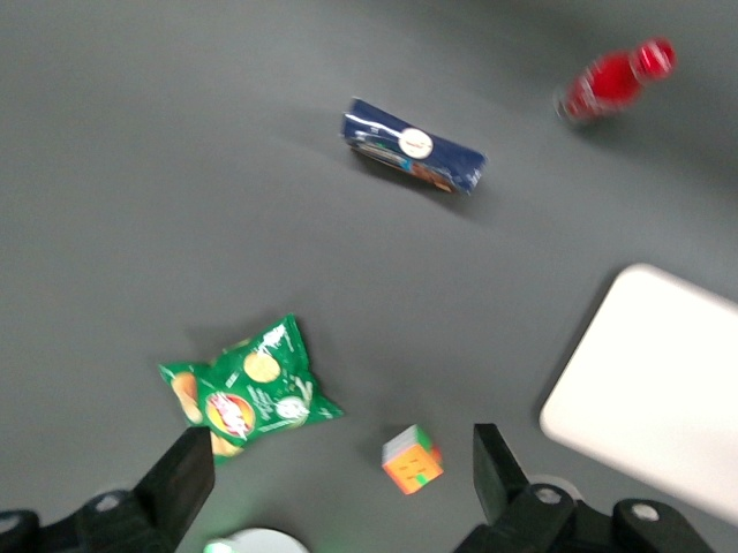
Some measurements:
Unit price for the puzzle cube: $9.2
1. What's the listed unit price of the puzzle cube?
The puzzle cube is listed at $9.2.
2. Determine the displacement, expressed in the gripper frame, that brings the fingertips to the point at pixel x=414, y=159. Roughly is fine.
right 6 cm, up 13 cm, forward 33 cm
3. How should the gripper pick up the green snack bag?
Grip it gently by a crimped end so the contents don't get crushed.
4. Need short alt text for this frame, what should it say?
Snack packets, a small red bottle, a puzzle cube and white objects on a grey surface, with dark gripper parts at the bottom edge.
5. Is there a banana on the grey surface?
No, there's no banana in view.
